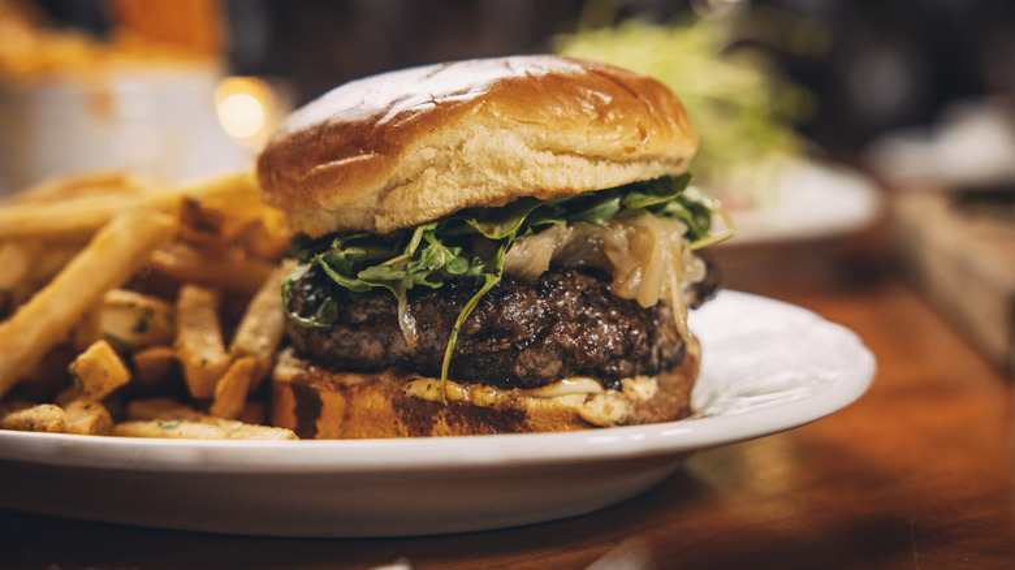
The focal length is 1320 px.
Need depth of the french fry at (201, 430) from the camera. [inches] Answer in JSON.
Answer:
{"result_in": 12.9}
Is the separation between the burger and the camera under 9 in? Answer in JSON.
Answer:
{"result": false}
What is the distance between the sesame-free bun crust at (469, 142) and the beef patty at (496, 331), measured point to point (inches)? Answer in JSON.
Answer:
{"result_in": 1.9}
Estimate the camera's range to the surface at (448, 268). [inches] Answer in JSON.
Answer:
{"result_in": 13.0}
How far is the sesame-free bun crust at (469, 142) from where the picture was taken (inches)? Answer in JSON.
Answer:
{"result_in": 12.7}
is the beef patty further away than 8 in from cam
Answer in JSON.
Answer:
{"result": true}
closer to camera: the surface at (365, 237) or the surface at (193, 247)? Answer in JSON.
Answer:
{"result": "surface at (365, 237)"}
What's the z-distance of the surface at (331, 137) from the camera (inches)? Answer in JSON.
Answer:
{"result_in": 13.4}
